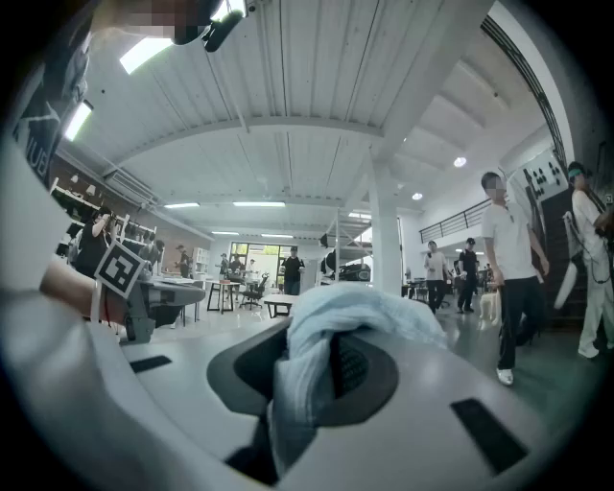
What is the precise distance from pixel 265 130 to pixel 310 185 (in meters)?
1.547

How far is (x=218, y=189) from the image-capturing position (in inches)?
118.30

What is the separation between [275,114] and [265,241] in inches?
144.46

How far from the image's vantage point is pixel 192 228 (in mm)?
4343

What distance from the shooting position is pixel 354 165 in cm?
223.8

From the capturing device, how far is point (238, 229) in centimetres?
457.6

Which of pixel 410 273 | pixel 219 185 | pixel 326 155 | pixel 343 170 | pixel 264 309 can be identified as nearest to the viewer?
pixel 326 155

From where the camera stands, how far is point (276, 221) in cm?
479.3

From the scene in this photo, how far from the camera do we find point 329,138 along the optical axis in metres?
1.753

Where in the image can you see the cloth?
(302, 374)

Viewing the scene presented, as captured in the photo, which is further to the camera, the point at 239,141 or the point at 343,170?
the point at 343,170

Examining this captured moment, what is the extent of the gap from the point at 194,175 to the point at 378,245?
12.083ft

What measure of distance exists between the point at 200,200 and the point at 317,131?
3399 millimetres

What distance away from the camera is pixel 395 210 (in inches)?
62.48

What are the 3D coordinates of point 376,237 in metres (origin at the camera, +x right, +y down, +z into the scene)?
(0.791, -0.117, 1.614)

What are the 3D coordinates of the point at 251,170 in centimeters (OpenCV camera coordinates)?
(-108.5, -145.5, 243.8)

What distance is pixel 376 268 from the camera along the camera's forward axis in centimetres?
156.7

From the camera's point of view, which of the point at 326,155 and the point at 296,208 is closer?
the point at 326,155
